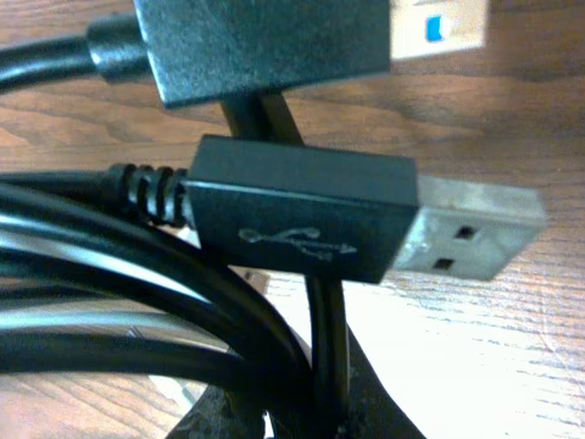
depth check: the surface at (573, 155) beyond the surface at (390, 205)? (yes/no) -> Yes.
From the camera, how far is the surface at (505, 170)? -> 15.5 centimetres.
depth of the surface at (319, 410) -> 6.1 centimetres.
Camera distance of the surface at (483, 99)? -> 15.7 centimetres.
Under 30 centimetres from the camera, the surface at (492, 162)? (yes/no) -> Yes.
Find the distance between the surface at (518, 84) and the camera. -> 15.2 centimetres.
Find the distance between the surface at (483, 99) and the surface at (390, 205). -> 11.8 centimetres.
